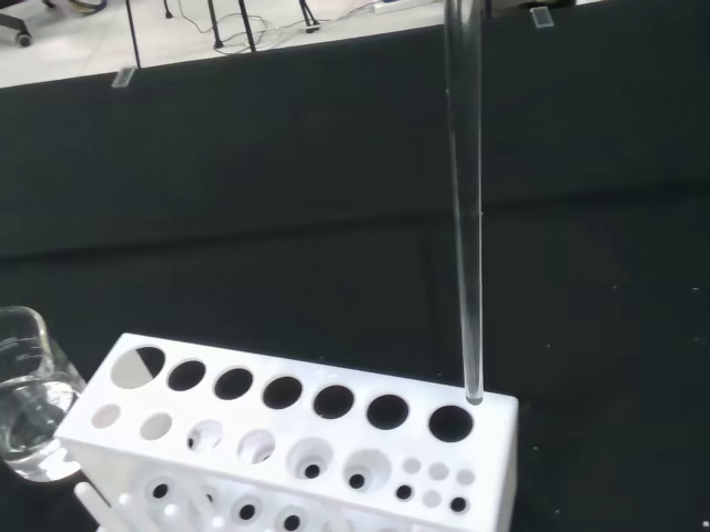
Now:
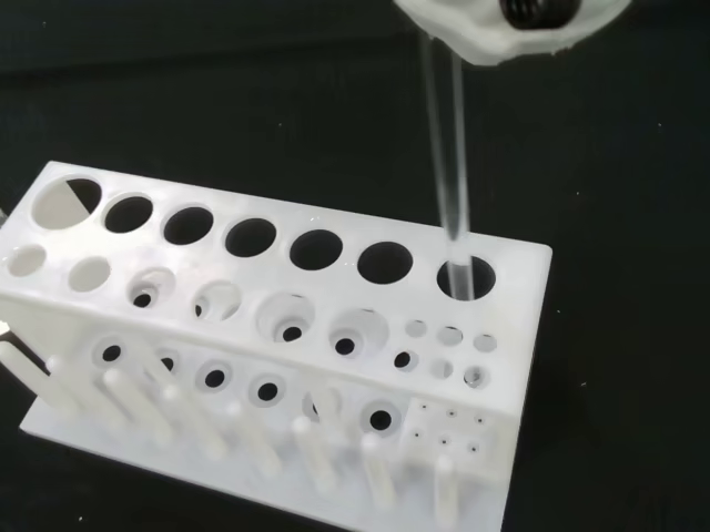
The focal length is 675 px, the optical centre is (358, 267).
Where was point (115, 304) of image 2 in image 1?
[175, 450]
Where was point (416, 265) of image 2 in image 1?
[412, 413]
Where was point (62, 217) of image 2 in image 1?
[132, 378]
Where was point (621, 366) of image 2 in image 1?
[591, 496]
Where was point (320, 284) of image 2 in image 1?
[337, 430]
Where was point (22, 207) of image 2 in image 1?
[102, 371]
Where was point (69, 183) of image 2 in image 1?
[138, 351]
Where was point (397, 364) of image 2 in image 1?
[399, 495]
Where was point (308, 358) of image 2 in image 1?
[326, 491]
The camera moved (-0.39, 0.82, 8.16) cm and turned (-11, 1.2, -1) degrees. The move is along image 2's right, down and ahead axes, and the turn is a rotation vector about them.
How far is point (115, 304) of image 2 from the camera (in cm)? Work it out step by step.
Same point in image 1: (175, 450)
Lens distortion: small
Without the rotation = (175, 450) rotated by (11, -1.2, 1) degrees = (164, 314)
Parallax in x = 164 - 115 = 49 px
Pixels from centre = 164 - 358 = -194 px
Depth = (focal length * move right - pixels from centre * move ahead) / parallax = (675 * (-0.39) - (-194) * 8.16) / 49 = (-263.25 - (-1583.04)) / 49 = 1319.79 / 49 = 26.9 cm
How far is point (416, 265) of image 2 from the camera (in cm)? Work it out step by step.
Same point in image 1: (412, 413)
Lens distortion: small
Without the rotation = (412, 413) rotated by (11, -1.2, 1) degrees = (395, 282)
Parallax in x = 395 - 416 = -21 px
Pixels from centre = 395 - 358 = 37 px
Depth = (focal length * move right - pixels from centre * move ahead) / parallax = (675 * (-0.39) - 37 * 8.16) / (-21) = (-263.25 - 301.92) / (-21) = -565.17 / (-21) = 26.9 cm
